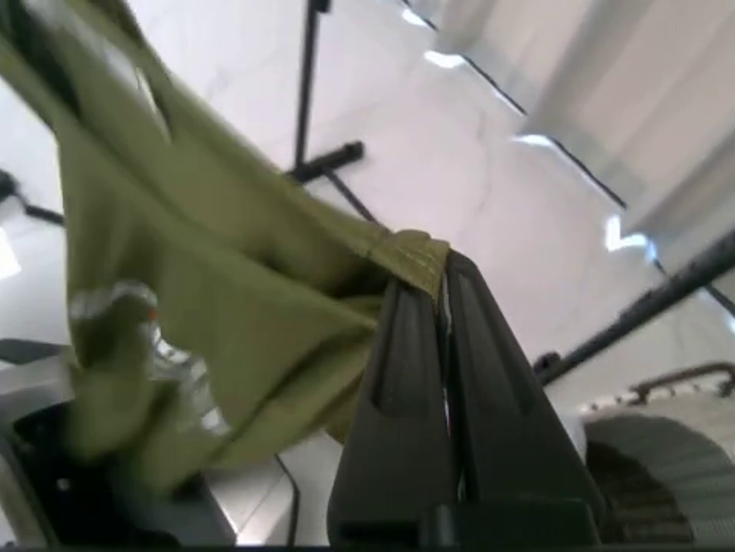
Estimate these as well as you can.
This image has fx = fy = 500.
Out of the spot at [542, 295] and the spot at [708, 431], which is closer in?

The spot at [708, 431]

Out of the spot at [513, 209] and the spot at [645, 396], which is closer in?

The spot at [645, 396]

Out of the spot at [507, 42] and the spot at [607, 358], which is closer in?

The spot at [607, 358]

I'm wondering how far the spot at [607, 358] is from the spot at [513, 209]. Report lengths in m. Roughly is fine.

0.5 m

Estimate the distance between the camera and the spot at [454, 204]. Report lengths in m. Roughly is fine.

1.3 m

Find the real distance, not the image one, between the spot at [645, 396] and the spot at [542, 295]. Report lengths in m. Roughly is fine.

0.6 m

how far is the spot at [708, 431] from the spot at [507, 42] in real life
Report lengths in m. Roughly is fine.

1.2 m

